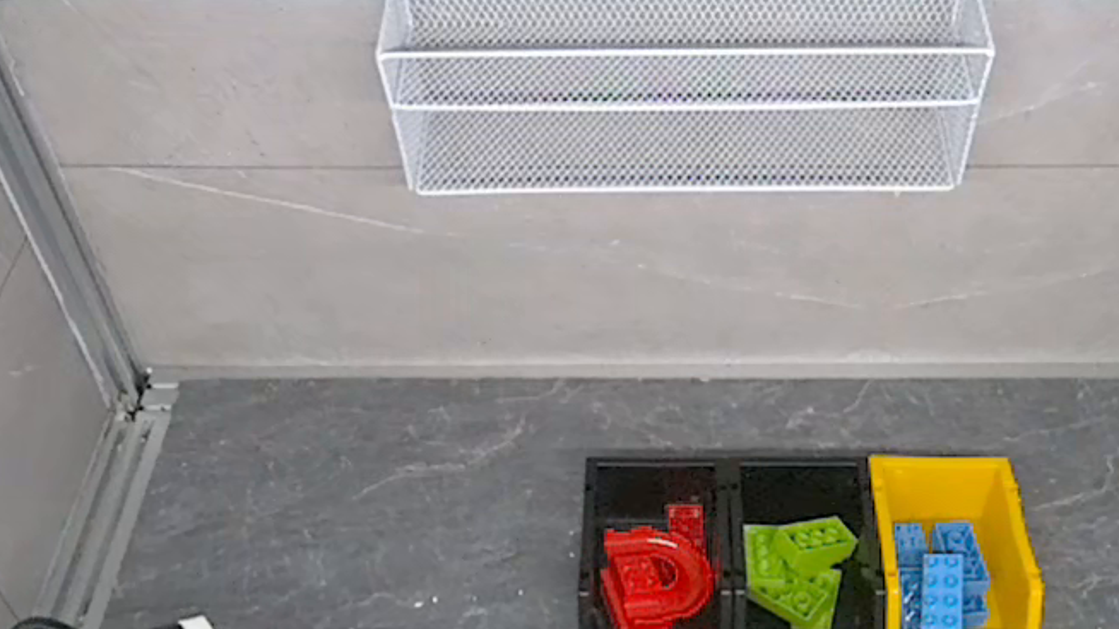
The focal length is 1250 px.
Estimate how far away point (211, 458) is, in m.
1.167
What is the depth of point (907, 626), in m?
1.002
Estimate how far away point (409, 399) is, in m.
1.216
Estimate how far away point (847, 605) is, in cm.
105.3
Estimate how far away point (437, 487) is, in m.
1.142
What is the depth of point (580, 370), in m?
1.249
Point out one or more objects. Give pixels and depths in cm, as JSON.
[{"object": "white wire mesh basket", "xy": [859, 86], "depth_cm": 90.3}]
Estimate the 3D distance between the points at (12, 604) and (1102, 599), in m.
0.937
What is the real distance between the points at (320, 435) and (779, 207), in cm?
48.1
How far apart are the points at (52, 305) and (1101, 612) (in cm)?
98.0
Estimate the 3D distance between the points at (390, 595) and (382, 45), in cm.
44.8
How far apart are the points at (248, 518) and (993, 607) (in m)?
0.659
